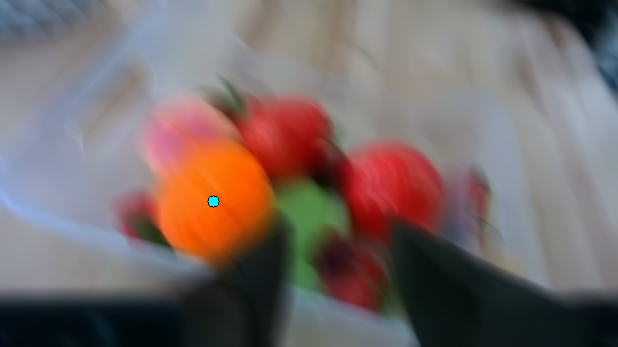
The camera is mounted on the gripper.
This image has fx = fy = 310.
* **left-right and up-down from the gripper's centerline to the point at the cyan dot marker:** 2 in left, then 0 in up
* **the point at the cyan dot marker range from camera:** 5 in
